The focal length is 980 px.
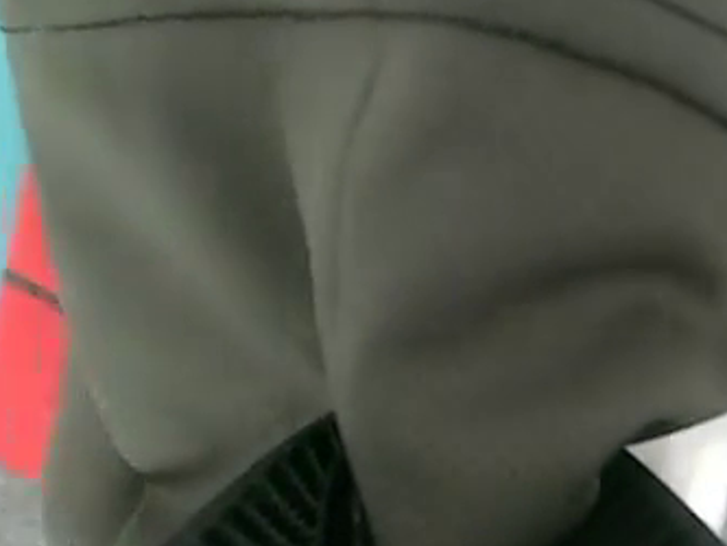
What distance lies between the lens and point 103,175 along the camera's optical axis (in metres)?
0.137

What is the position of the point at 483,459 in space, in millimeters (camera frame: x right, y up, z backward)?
(13, -20, -106)

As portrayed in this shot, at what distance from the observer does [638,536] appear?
100 millimetres

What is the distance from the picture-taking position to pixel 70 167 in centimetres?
13.9

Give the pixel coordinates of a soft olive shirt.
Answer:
(518, 138)

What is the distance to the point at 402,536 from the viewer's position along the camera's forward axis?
0.365 ft

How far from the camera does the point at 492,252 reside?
0.340ft

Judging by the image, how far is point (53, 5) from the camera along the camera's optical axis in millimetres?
132

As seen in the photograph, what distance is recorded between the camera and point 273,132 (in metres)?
0.123

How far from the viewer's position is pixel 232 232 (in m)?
0.130
